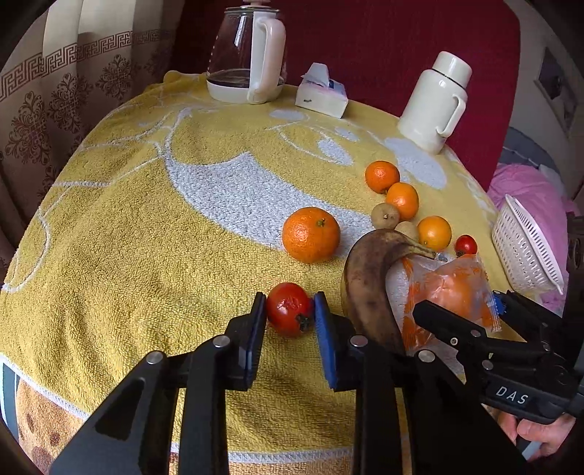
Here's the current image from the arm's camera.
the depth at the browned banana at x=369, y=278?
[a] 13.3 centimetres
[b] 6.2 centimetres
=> a
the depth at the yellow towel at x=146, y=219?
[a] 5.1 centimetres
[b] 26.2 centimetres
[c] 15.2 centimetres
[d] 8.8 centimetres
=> c
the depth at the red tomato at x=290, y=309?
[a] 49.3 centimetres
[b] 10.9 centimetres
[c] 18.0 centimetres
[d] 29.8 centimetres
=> b
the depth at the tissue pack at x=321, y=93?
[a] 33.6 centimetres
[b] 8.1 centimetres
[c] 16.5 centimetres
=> a
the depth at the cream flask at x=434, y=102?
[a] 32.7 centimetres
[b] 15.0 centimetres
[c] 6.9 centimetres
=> a
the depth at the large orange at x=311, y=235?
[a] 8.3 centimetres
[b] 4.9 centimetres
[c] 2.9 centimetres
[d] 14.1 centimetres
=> d
